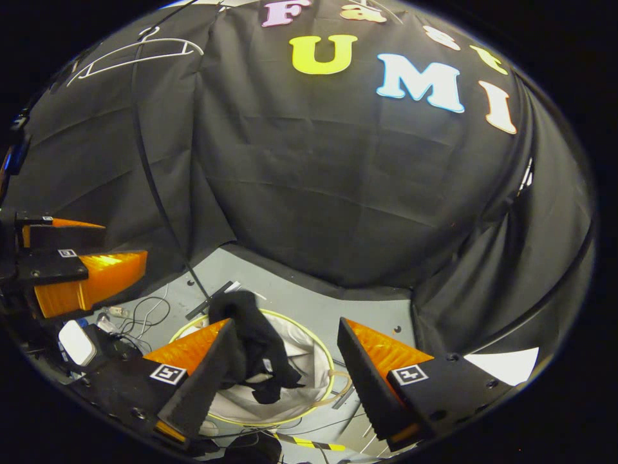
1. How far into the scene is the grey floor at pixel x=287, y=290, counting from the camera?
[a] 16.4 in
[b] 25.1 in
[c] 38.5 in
c
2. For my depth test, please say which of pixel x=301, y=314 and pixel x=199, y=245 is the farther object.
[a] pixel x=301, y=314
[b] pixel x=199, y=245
b
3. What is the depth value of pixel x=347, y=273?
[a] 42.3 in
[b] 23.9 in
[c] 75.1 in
a
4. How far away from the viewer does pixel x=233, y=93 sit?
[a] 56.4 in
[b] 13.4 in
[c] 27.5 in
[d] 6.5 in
c
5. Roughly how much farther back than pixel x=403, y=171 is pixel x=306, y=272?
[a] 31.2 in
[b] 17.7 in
b
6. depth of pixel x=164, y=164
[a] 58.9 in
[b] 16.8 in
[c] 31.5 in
c
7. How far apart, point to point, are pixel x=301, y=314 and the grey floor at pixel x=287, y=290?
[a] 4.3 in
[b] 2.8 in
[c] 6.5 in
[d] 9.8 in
c
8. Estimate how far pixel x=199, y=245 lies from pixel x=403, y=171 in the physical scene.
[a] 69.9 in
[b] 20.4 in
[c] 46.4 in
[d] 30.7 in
c
